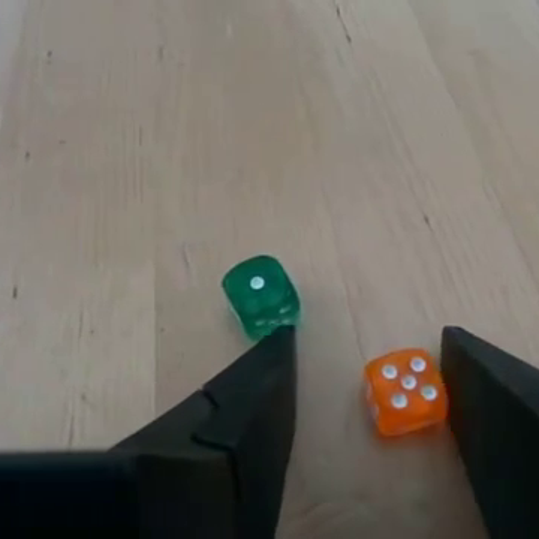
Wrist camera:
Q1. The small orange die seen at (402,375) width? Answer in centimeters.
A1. Approx. 1.5 cm

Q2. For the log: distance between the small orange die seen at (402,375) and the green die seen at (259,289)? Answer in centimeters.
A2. Approx. 3.4 cm

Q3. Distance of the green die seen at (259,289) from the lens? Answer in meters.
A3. Approx. 0.102 m

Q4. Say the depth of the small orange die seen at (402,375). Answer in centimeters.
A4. Approx. 9.7 cm

